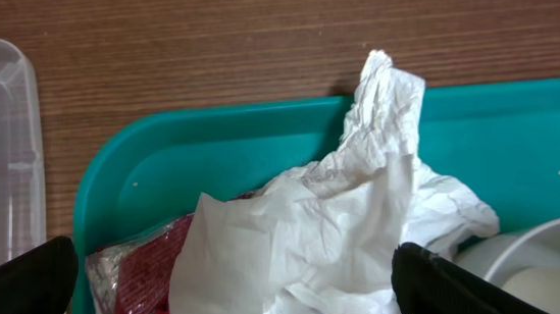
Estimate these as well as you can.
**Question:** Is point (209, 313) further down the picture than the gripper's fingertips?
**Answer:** Yep

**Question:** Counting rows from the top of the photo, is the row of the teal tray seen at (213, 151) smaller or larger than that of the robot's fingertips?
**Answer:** Smaller

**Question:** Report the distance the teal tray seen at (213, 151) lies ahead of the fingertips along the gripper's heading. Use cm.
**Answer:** 8.7 cm

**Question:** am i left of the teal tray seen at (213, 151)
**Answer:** Nope

